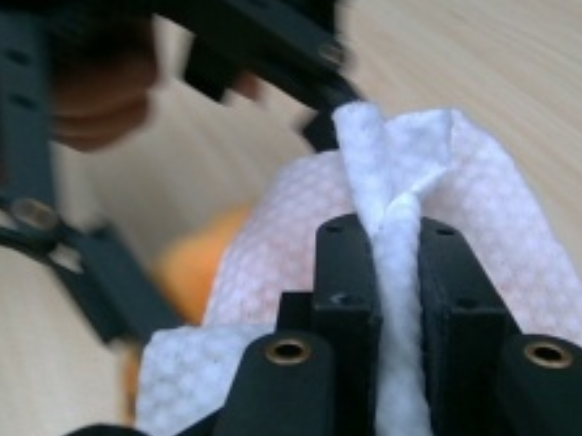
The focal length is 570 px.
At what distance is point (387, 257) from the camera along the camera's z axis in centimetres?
9.4

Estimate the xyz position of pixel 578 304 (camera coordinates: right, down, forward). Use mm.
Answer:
(56, 17, 107)

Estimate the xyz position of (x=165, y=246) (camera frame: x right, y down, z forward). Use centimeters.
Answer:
(-5.6, 1.3, 26.2)

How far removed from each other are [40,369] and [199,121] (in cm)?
15.9

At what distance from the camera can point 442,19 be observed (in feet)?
1.280

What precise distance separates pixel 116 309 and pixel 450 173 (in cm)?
8.2

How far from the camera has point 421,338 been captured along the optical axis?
3.40 inches

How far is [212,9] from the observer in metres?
0.141

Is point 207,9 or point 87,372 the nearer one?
point 207,9

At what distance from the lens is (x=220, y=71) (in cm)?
17.7

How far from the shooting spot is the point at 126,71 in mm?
172

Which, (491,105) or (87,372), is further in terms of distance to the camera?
(491,105)

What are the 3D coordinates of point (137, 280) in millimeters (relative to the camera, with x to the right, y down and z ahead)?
(-30, 12, 114)

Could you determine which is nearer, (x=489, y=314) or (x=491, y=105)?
(x=489, y=314)

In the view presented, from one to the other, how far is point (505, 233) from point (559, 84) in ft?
0.832

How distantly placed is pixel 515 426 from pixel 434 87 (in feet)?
0.987

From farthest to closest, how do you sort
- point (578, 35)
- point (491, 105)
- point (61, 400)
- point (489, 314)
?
1. point (578, 35)
2. point (491, 105)
3. point (61, 400)
4. point (489, 314)

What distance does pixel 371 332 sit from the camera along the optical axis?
0.074 m

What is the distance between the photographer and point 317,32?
144 millimetres

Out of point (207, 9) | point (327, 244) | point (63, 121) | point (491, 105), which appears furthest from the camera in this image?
point (491, 105)

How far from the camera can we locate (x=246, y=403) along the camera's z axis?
6.1 centimetres

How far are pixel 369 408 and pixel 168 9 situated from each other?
0.374 feet

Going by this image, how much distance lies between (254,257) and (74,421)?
0.134 meters
